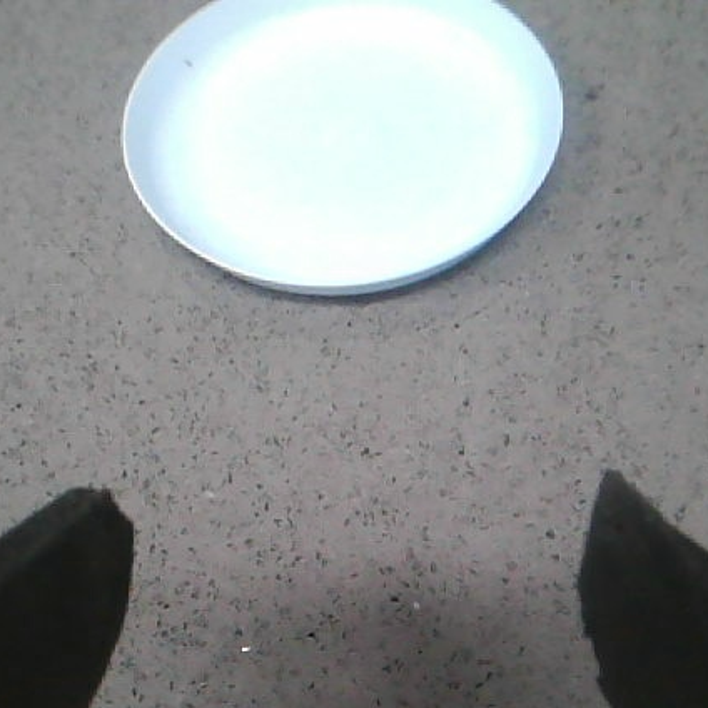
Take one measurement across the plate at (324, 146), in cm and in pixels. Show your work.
Physical size ≈ 17.8 cm
Edges: (124, 146), (556, 146)
Size in the image = 556 − 124 = 432 px
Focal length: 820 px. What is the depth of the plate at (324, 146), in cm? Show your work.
Distance = focal length × physical size / size in the image = 820 × 17.8 / 432 = 33.8 cm
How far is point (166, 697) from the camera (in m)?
0.255
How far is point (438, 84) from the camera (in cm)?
37.2
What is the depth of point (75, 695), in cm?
9.4
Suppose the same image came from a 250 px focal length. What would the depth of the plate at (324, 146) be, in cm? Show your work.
Distance = focal length × physical size / size in the image = 250 × 17.8 / 432 = 10.3 cm
